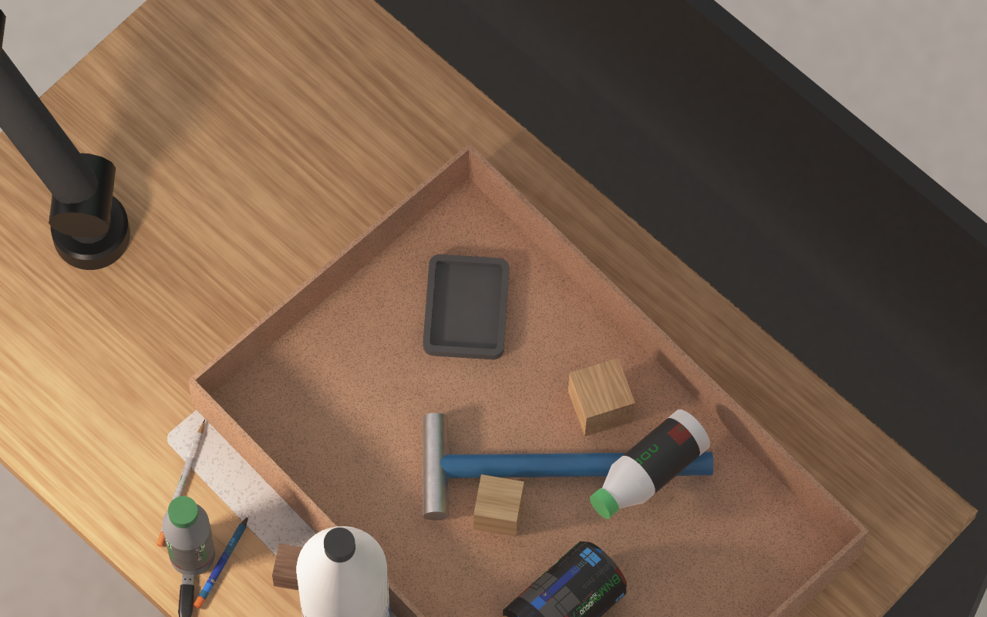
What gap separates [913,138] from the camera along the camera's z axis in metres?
4.94

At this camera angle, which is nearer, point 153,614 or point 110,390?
point 110,390

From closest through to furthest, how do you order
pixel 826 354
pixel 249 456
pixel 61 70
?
pixel 249 456 → pixel 826 354 → pixel 61 70

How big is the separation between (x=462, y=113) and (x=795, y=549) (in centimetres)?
61.4

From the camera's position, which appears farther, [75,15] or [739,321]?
[75,15]

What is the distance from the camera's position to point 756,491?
3.74 meters

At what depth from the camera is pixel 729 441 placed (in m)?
3.76

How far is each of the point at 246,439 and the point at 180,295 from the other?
22.4 centimetres

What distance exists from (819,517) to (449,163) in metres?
0.54

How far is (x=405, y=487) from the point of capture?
3.74 metres

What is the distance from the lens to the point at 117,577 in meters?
4.68

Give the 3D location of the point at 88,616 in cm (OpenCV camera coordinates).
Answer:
(-53.0, 40.3, 466.2)

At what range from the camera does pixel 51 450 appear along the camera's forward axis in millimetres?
3758

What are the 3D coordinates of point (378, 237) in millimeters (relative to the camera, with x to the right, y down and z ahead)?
(-123, -76, 3803)

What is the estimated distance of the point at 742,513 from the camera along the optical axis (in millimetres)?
3731

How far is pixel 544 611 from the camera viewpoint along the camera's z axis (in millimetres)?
3612

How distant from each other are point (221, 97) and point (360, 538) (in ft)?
2.23
